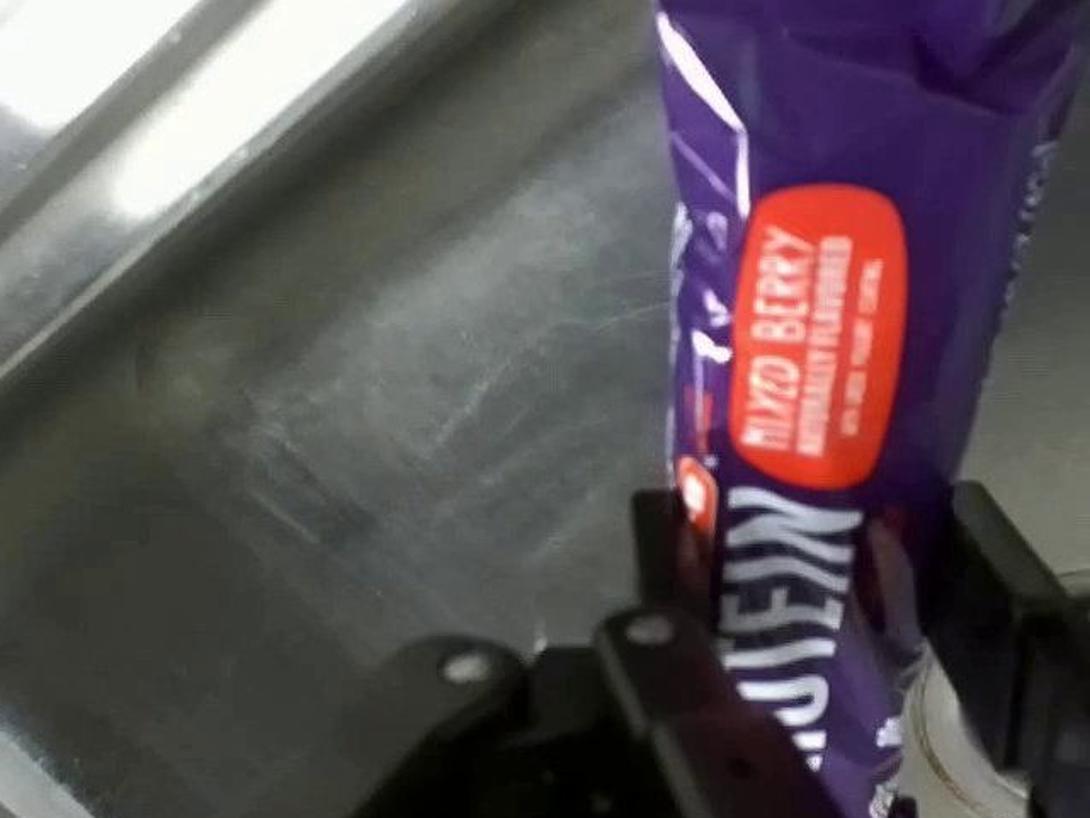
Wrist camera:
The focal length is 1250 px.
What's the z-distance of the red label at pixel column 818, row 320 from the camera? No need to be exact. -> 14 centimeters
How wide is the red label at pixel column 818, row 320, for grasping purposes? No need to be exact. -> 2 centimeters
